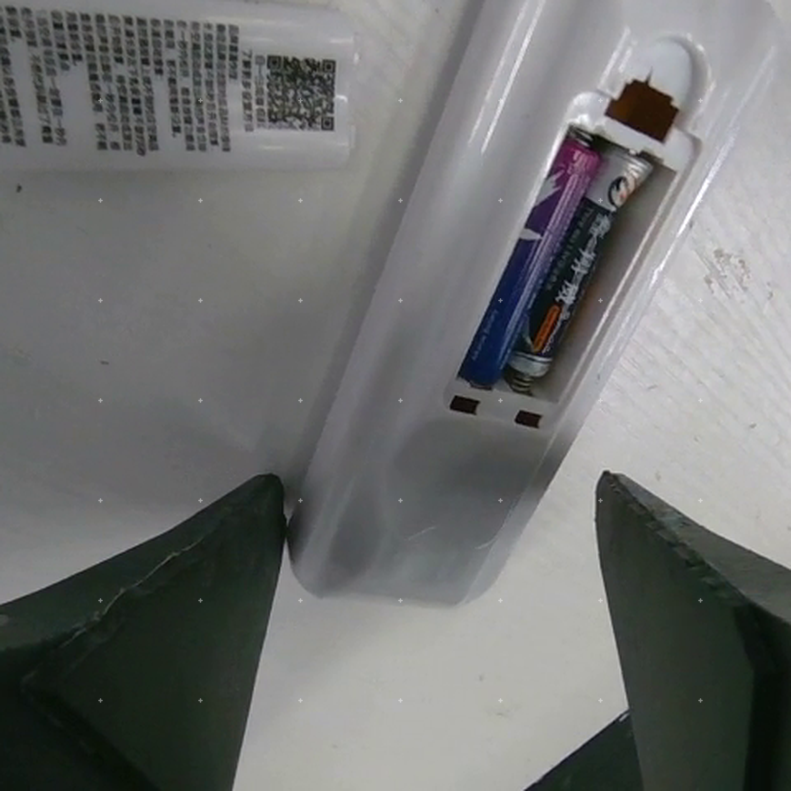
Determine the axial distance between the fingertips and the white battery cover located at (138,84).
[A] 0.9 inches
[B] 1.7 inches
[A] 0.9 inches

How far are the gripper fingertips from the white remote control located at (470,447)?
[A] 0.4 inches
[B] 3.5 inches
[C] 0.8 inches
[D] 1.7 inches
[C] 0.8 inches

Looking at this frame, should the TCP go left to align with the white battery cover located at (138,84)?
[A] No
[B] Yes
[B] Yes

